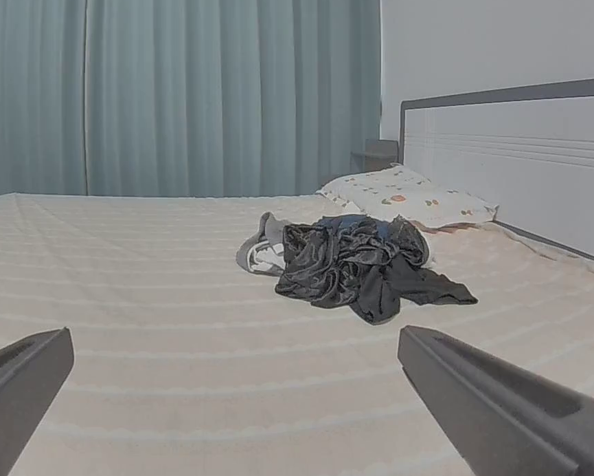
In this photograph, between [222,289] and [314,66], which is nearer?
[222,289]

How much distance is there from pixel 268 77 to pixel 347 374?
66.63 inches

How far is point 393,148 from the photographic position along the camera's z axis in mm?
1843

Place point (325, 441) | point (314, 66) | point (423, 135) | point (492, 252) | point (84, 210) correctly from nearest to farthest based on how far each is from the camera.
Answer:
1. point (325, 441)
2. point (492, 252)
3. point (84, 210)
4. point (423, 135)
5. point (314, 66)

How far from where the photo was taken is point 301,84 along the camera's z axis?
1862 mm

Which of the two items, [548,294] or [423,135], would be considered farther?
[423,135]

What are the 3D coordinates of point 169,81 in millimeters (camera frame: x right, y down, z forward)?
(-670, -826, 1691)

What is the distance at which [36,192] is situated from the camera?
170.2cm

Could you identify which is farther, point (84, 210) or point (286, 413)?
point (84, 210)

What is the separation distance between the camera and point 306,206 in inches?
57.83

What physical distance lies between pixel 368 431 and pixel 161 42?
1.92 m

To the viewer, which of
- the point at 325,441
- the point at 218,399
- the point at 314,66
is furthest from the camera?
the point at 314,66

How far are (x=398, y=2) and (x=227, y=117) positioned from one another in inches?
44.10

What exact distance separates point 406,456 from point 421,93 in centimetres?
153.8

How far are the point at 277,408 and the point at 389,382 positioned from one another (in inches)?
6.18

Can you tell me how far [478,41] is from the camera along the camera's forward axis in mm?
1114

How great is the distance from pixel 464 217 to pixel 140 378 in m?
1.06

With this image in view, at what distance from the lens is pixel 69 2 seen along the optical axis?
1.41 meters

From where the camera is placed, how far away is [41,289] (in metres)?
0.61

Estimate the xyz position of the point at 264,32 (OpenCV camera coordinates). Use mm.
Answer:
(-149, -1106, 1722)

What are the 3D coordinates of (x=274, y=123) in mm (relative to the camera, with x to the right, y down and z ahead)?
(-116, -624, 1890)

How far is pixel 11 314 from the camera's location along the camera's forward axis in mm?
508

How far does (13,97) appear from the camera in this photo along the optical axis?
150.2 centimetres
